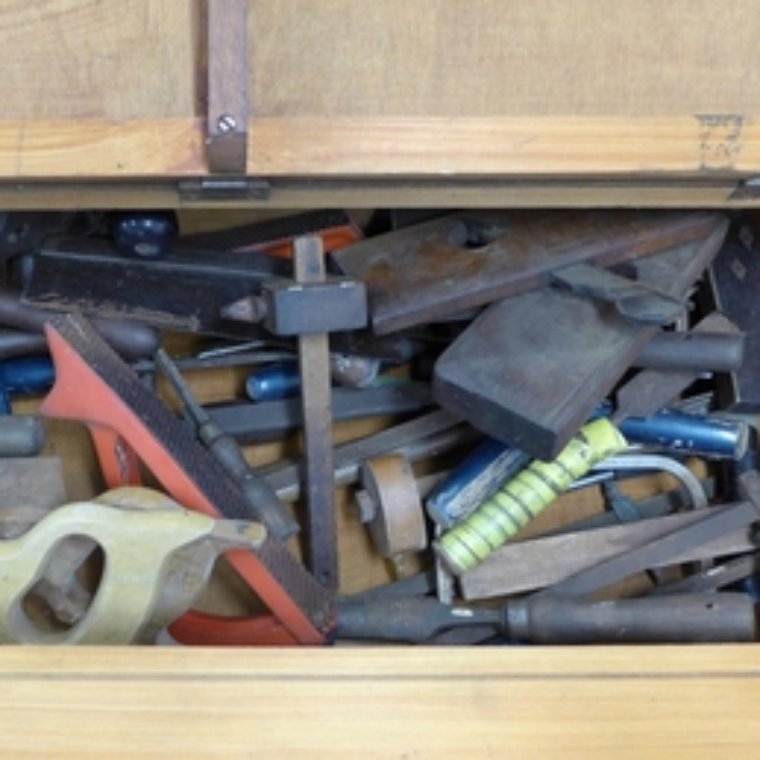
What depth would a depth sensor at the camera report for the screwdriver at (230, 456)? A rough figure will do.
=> 941 millimetres.
